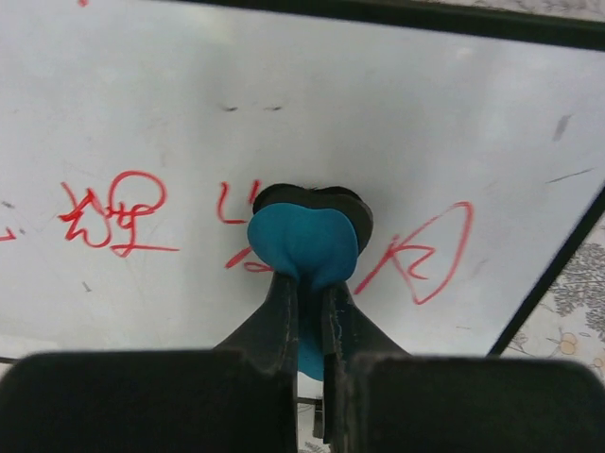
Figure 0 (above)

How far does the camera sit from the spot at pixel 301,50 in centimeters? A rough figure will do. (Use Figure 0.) 11cm
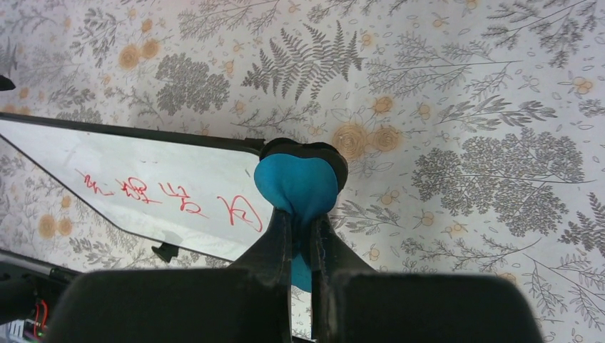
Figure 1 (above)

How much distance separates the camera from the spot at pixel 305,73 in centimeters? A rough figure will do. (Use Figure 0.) 11cm
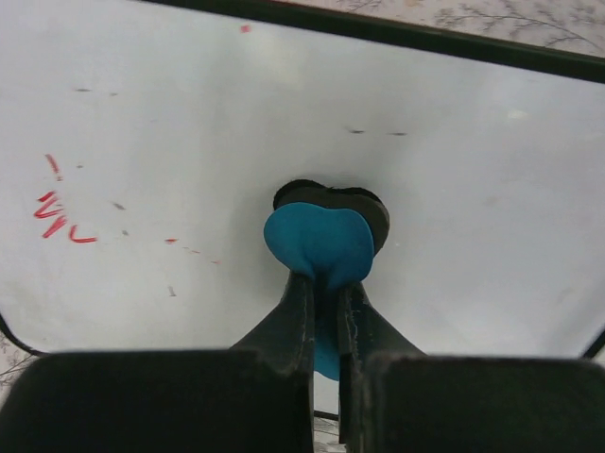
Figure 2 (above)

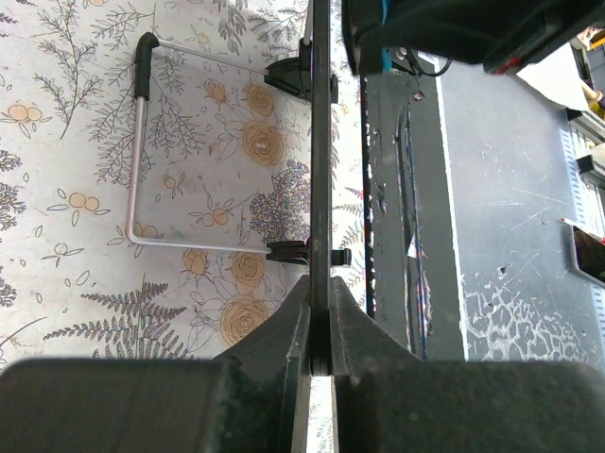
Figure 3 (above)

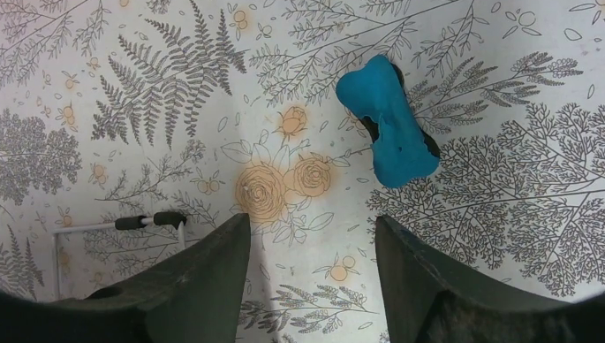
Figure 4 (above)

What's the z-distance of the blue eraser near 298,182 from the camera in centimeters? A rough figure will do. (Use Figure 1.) 12cm
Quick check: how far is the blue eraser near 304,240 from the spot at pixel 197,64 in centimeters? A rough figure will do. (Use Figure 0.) 6cm
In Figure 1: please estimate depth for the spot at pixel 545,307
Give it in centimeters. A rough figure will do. 29cm
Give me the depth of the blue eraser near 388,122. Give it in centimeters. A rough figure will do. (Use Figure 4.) 21cm
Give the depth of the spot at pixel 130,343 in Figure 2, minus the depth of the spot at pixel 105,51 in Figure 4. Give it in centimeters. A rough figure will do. -8cm
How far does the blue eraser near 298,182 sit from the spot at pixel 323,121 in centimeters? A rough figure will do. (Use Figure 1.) 26cm
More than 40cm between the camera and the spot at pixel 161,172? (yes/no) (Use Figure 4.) no
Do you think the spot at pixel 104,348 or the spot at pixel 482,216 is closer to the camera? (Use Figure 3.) the spot at pixel 104,348
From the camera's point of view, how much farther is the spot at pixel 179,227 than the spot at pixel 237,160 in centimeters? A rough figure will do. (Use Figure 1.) 14cm
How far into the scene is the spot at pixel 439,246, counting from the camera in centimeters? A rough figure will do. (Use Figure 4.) 23cm
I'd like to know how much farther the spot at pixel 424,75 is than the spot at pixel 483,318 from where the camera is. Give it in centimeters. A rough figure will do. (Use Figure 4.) 18cm
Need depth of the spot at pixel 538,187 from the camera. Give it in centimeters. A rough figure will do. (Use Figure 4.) 21cm
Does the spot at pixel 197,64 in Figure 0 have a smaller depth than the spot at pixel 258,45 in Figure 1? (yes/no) yes
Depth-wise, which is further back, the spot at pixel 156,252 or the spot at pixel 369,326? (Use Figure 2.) the spot at pixel 156,252
